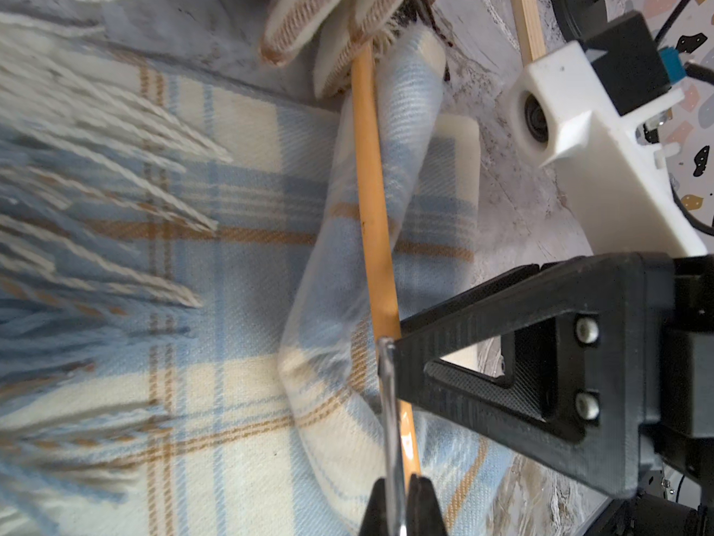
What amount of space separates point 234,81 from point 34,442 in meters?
0.17

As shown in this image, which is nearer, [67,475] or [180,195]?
[67,475]

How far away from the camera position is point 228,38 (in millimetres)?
215

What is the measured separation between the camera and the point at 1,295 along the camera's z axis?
14.9 cm

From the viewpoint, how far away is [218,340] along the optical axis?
182 mm

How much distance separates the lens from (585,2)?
1.384ft

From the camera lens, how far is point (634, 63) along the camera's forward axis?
0.382ft

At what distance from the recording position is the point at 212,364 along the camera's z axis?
7.04 inches

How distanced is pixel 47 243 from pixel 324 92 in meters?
0.14

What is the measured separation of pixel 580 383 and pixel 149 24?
0.24 m

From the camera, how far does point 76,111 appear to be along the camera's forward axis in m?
0.17

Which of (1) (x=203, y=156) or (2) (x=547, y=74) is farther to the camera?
(1) (x=203, y=156)

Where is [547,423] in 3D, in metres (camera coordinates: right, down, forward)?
(0.059, 0.045, 0.104)

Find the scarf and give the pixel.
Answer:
[342, 289]

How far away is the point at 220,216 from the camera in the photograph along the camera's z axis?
0.624 feet

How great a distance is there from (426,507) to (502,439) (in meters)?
0.04

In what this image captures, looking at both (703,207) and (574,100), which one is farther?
(703,207)

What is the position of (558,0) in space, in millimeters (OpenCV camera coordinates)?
(230, -283, 404)
